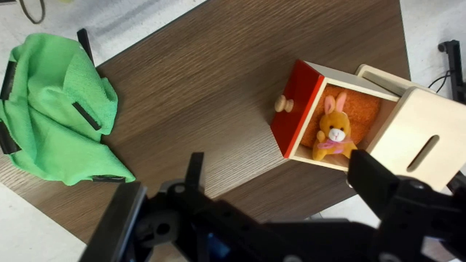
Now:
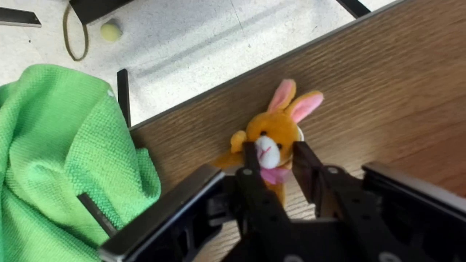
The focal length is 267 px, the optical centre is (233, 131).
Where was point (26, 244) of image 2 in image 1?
[46, 138]
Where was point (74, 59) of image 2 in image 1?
[33, 23]
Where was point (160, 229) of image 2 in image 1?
on the gripper
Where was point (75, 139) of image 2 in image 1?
[67, 73]
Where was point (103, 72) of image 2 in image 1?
[64, 33]
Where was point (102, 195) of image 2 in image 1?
[86, 104]
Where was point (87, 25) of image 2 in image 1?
out of view
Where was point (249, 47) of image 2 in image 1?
[195, 1]
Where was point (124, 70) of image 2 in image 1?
[83, 30]
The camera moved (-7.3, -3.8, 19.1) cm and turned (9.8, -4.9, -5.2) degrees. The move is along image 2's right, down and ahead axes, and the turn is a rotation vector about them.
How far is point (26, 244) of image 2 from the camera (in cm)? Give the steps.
Match in image 1: (46, 138)
Lens distortion: small
Without the rotation = (46, 138) rotated by (-9.8, 4.9, 5.2) degrees = (74, 167)
Parallax in y = 167 - 244 = -77 px
Pixels from centre = 167 - 131 = 36 px
Depth = (focal length · move down - pixels from centre · move ahead) / parallax = (267 · (-3.8) - 36 · 19.1) / (-77) = (-1014.6 - 687.6) / (-77) = -1702.2 / (-77) = 22.1 cm
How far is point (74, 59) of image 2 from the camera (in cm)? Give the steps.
Match in image 1: (33, 23)
Lens distortion: small
Without the rotation = (33, 23) rotated by (-9.8, 4.9, 5.2) degrees = (83, 63)
Parallax in x = 83 - 74 = 9 px, too small to triangulate
Depth ≈ 90.4 cm
